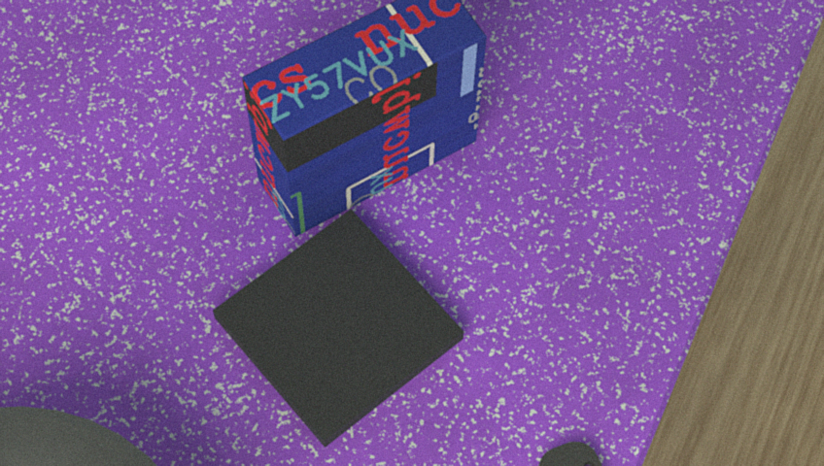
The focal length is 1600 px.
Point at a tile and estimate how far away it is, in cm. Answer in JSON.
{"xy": [338, 326], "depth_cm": 57.5}
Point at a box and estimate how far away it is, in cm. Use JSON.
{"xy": [365, 107], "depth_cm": 54.4}
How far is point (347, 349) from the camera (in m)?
0.571
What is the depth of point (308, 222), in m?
0.594
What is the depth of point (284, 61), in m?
0.544
